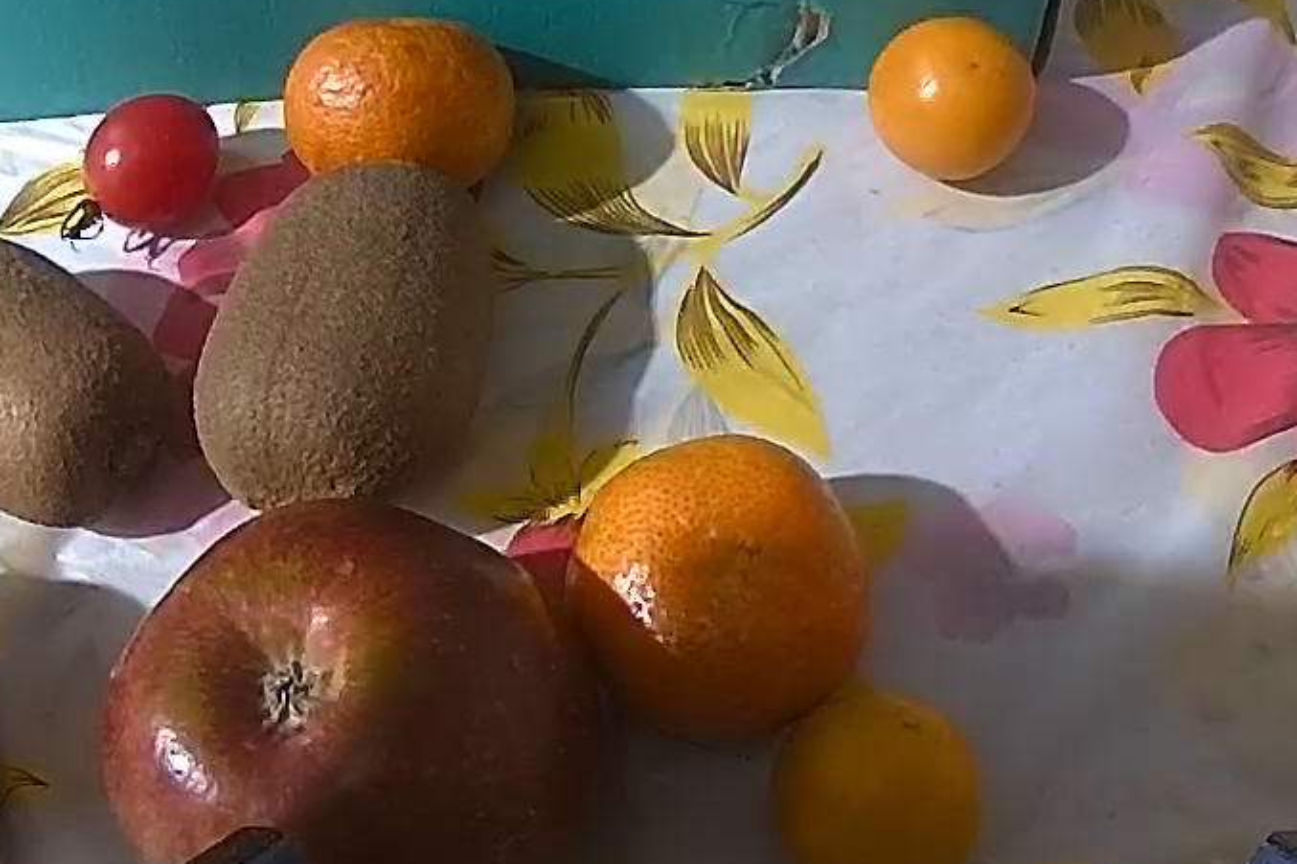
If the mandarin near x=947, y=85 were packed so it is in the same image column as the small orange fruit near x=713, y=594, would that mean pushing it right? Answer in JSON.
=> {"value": "no"}
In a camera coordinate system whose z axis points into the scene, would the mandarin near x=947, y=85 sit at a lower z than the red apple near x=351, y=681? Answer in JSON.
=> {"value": "no"}
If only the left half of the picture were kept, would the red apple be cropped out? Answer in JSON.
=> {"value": "no"}
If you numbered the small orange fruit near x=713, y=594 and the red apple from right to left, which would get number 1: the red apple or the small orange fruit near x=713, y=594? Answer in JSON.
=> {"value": "the small orange fruit"}
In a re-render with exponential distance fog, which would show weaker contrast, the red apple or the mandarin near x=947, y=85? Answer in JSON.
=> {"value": "the mandarin"}
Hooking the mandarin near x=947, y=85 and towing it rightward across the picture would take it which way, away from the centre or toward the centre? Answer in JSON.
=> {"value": "away from the centre"}
